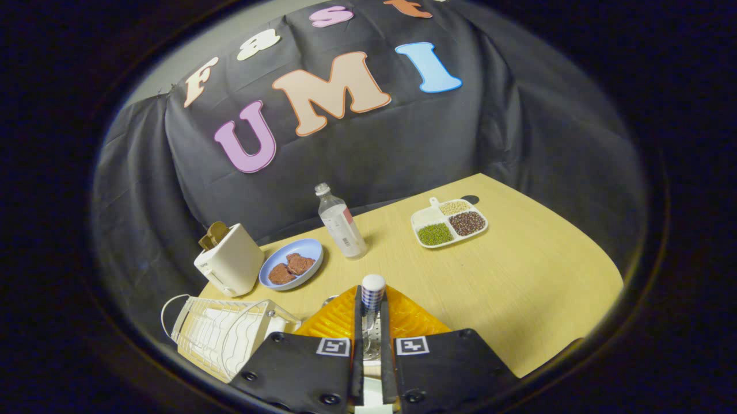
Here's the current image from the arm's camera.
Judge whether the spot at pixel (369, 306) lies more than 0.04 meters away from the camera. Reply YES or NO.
YES
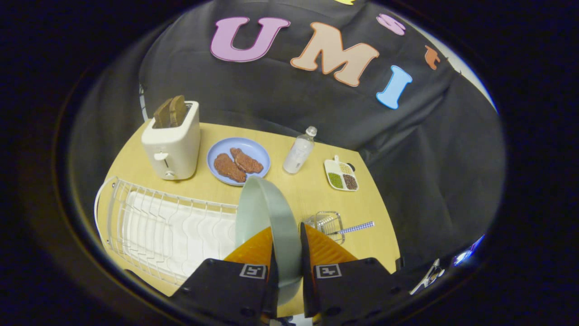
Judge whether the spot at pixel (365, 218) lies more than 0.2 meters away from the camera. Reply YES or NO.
YES
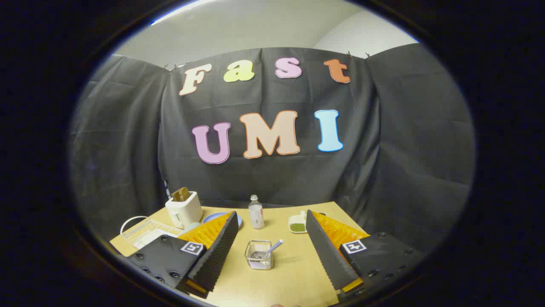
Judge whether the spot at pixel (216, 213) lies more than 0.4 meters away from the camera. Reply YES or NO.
YES
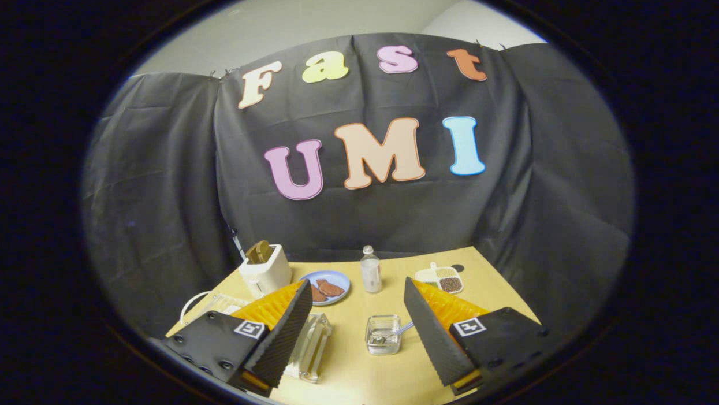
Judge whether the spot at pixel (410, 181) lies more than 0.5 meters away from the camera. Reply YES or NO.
YES
